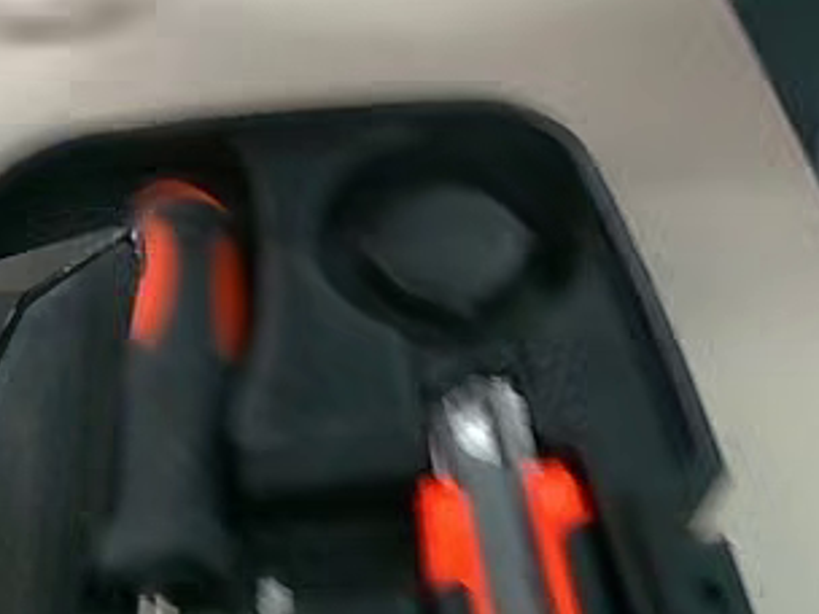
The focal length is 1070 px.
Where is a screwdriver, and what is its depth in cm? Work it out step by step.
Position in the image: (502, 507)
Edges: (439, 612), (578, 594)
Size in the image = √((578 − 439)² + (612 − 594)²) = 140 px
Actual size ≈ 2.3 cm
Distance from the camera = focal length × actual size ÷ size in the image = 1070 × 2.3 ÷ 140 = 17.6 cm
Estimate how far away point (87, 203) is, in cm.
23.7
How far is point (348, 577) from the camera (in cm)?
18.5
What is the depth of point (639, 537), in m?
0.17
